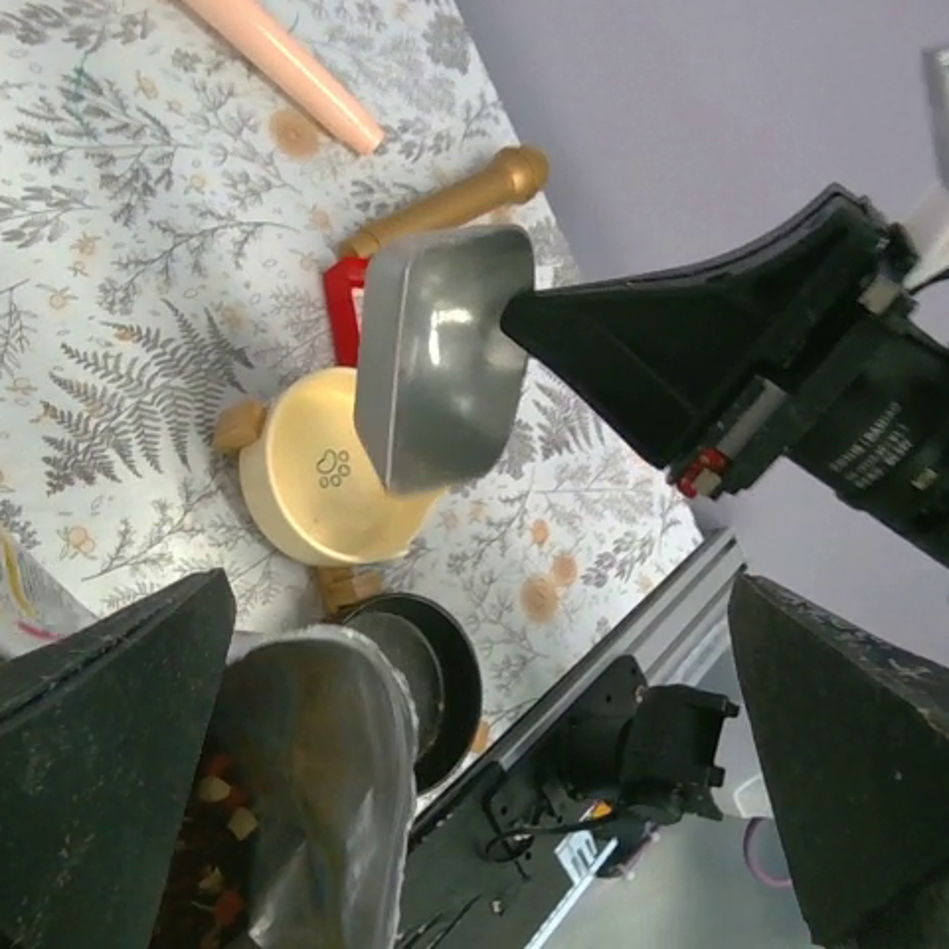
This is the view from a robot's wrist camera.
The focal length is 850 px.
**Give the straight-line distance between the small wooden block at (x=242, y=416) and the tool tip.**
39.9 centimetres

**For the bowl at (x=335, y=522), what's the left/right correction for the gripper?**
9.9 centimetres to the left

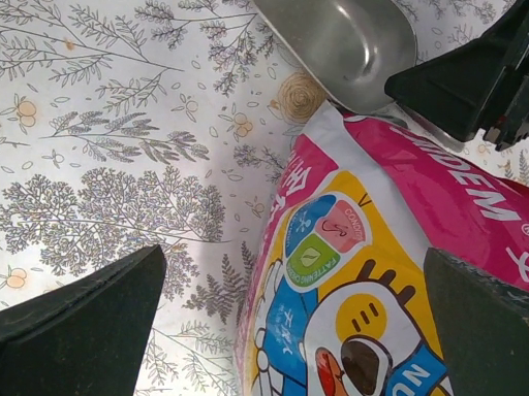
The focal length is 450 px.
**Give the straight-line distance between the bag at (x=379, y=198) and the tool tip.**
10.1 centimetres

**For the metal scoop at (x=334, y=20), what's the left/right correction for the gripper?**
2.9 centimetres to the right

